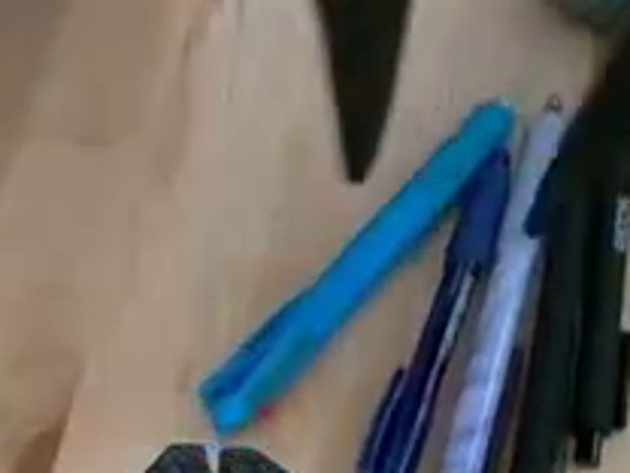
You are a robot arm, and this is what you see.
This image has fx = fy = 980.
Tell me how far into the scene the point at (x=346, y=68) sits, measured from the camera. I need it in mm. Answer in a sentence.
The camera sees the point at (x=346, y=68) at a depth of 235 millimeters.
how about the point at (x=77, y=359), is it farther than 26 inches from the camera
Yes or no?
No.
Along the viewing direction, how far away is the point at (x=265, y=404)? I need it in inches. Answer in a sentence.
Relative to the camera, the point at (x=265, y=404) sits at a depth of 11 inches.
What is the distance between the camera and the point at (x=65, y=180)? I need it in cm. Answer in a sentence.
The point at (x=65, y=180) has a depth from the camera of 31 centimeters.
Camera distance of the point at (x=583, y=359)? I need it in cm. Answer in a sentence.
In this image, the depth of the point at (x=583, y=359) is roughly 28 centimeters.
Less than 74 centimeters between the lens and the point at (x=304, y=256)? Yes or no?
Yes.
